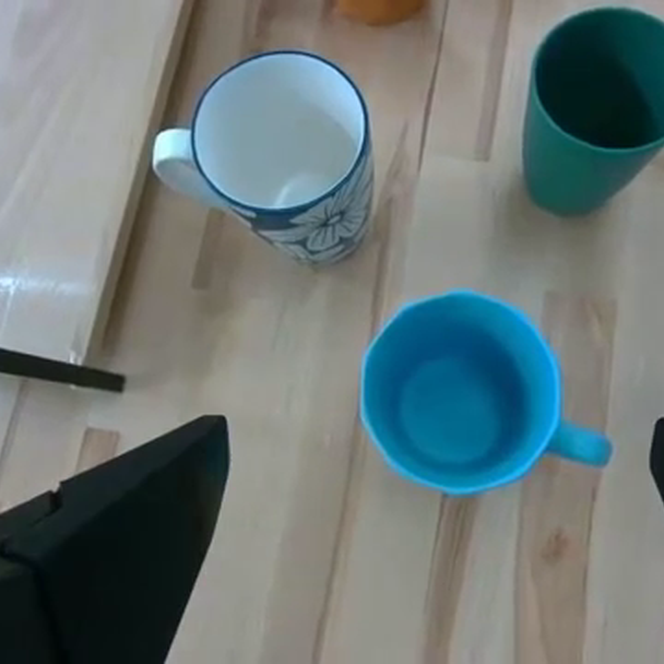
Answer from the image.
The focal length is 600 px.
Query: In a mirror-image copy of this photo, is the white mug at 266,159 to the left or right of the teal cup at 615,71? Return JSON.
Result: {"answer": "right"}
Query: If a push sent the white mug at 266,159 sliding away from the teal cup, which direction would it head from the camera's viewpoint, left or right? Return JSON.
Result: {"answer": "left"}
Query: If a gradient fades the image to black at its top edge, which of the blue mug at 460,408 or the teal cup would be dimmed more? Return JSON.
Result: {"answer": "the teal cup"}
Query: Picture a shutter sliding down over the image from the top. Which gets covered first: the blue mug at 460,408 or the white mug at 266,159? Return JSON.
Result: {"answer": "the white mug"}
